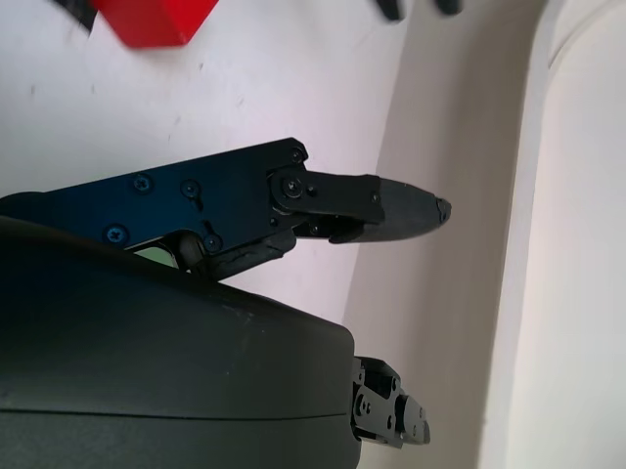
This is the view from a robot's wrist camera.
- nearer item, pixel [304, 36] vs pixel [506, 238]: pixel [304, 36]
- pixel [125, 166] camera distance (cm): 24.1
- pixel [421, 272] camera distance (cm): 66.2
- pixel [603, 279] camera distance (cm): 64.1
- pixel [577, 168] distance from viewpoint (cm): 69.1
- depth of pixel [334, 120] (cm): 53.5
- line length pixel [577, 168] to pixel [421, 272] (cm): 34.8
